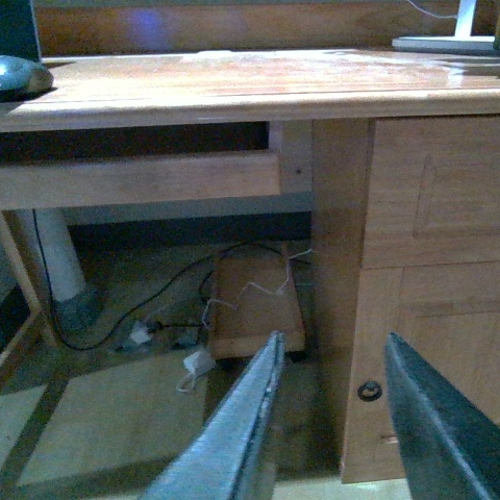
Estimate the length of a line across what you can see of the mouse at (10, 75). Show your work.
Physical span ≈ 4.4 cm
Edges: (10, 56), (10, 101)
Span in the image = 101 - 56 = 45 px
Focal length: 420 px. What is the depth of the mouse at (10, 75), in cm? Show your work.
Distance from the camera = focal length · physical span / span in the image = 420 · 4.4 / 45 = 41.1 cm
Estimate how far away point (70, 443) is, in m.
0.91
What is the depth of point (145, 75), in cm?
56.1
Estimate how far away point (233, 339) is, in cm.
104.6
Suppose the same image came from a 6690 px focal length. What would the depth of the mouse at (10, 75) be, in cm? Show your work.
Distance from the camera = focal length · physical span / span in the image = 6690 · 4.4 / 45 = 654.1 cm
